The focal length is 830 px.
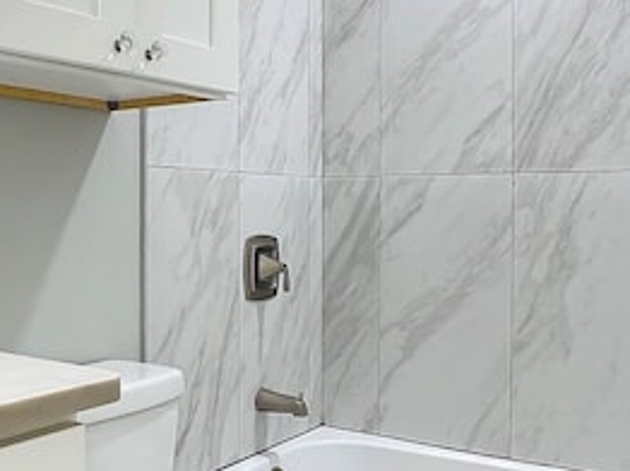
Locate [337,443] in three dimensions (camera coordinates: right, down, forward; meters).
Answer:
(0.05, 0.59, 2.45)

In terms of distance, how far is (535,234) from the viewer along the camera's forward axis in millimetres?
2320

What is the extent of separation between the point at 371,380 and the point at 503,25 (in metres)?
1.07

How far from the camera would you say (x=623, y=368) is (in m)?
2.24

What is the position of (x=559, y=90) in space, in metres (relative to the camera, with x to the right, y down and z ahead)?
(0.61, -0.38, 2.28)

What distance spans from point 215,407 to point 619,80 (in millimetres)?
1296

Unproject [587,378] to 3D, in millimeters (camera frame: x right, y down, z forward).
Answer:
(668, 357, 2273)

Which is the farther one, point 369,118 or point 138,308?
point 369,118

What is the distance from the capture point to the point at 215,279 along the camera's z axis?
2143 millimetres

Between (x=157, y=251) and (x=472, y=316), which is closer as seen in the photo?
(x=157, y=251)

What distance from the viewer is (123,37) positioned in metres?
1.30

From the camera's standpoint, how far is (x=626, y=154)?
2.21m

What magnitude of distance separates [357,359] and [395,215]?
452 mm

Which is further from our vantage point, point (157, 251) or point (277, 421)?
point (277, 421)

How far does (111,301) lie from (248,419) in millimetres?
655

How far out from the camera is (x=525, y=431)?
7.70 ft

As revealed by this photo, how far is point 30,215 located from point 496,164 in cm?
131

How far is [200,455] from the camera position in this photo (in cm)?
211

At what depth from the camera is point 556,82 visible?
89.8 inches

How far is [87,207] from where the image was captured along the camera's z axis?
5.67ft

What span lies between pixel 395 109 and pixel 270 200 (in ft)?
1.50
